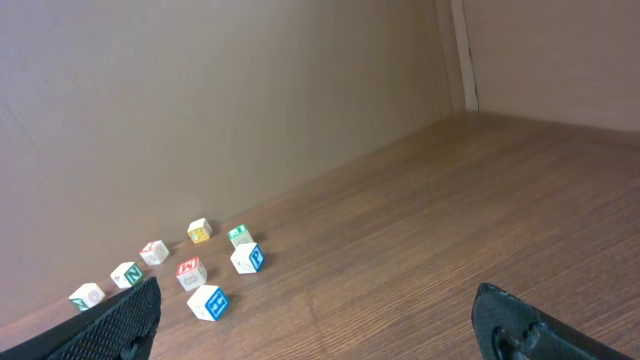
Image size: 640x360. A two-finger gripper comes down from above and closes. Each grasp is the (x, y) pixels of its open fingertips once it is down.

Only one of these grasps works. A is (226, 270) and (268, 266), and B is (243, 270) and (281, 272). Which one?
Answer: A

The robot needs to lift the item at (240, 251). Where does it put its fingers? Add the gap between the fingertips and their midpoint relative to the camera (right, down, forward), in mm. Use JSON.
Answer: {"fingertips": [[239, 280], [265, 247]], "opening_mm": 66, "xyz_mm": [-90, 119, 456]}

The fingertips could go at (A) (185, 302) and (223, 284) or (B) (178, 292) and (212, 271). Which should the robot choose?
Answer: B

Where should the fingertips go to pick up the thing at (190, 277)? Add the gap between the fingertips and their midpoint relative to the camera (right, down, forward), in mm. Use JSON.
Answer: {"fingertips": [[177, 286], [212, 269]], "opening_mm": 53, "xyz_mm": [-179, 146, 475]}

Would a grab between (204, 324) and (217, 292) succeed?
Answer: Yes

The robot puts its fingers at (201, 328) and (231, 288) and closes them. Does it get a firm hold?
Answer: Yes

